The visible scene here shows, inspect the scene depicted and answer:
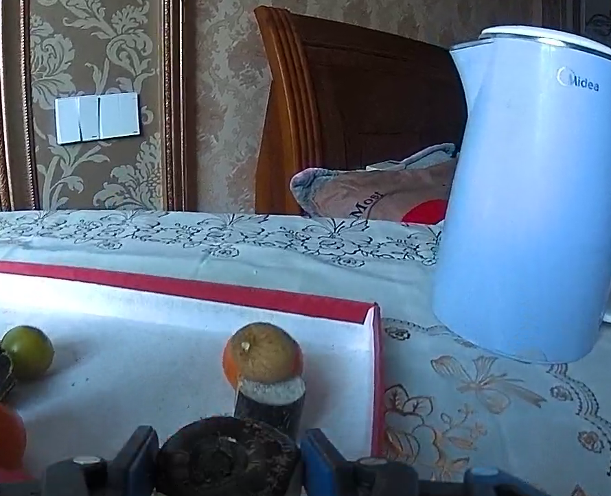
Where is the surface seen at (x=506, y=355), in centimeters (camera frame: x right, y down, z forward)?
(14.7, 7.3, 34.4)

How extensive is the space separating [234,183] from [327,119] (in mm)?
282

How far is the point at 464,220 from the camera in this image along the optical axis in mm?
365

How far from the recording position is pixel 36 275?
1.128ft

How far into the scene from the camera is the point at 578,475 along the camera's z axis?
0.22 meters

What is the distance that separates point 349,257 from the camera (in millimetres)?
502

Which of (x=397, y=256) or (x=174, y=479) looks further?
(x=397, y=256)

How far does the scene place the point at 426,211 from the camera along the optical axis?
102.5cm

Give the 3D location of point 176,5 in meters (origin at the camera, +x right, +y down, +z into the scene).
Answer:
(-0.248, -0.516, 0.964)

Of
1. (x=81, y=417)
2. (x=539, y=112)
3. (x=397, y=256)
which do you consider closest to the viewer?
(x=81, y=417)

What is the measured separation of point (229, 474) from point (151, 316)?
24.0 cm

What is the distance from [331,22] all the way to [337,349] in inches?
46.78

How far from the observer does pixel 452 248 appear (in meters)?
0.38

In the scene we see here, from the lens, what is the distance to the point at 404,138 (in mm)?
1501

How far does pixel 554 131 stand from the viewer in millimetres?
306

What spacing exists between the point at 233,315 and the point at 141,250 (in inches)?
7.21

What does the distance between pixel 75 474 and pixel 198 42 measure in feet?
3.74

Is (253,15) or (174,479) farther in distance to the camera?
(253,15)

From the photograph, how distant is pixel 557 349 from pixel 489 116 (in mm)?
171

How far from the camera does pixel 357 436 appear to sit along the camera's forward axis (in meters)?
0.25

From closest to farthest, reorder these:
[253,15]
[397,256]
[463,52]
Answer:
[463,52]
[397,256]
[253,15]

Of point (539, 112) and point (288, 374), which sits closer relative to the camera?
point (288, 374)

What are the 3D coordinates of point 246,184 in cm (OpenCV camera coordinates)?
(-14.5, -16.1, 127.6)
